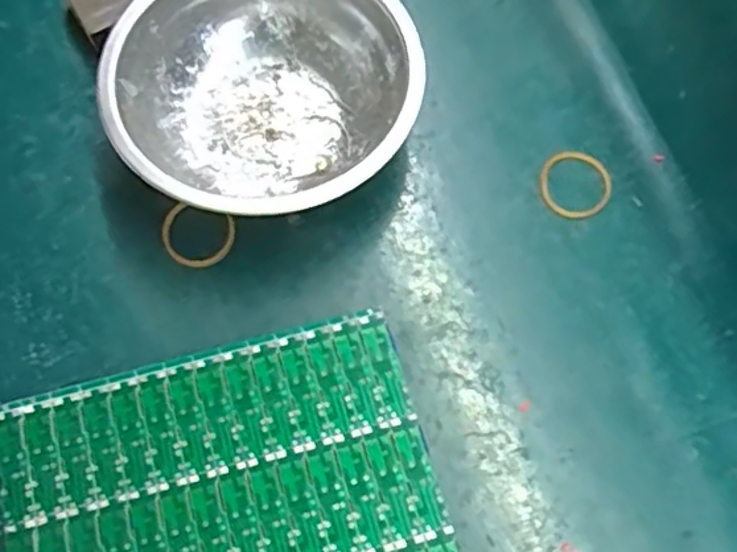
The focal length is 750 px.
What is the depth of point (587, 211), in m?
0.319
